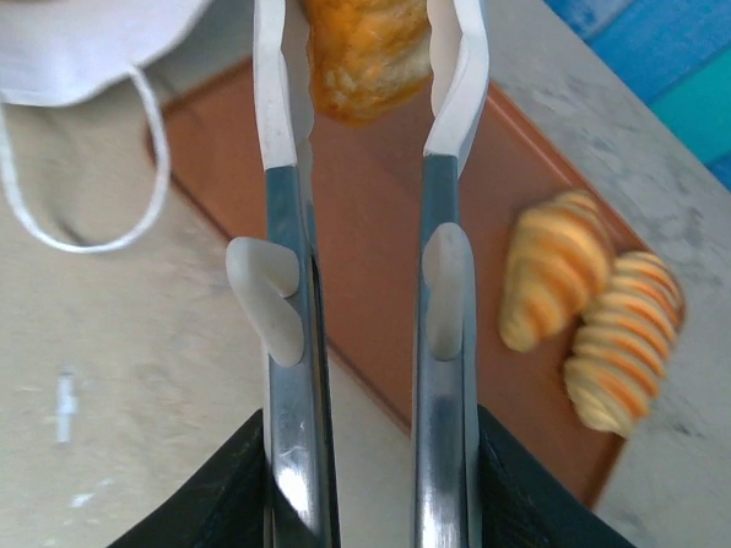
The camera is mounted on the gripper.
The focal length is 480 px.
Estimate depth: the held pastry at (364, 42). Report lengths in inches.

The camera is 5.6 inches from the held pastry at (364, 42).

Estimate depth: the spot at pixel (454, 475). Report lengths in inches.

The camera is 3.0 inches from the spot at pixel (454, 475).

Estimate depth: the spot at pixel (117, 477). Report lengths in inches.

The camera is 9.4 inches from the spot at pixel (117, 477).

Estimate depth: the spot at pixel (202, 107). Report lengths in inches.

The camera is 12.4 inches from the spot at pixel (202, 107).

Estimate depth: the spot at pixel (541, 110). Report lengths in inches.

The camera is 17.2 inches from the spot at pixel (541, 110).

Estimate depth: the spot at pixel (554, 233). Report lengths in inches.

The camera is 13.2 inches from the spot at pixel (554, 233).

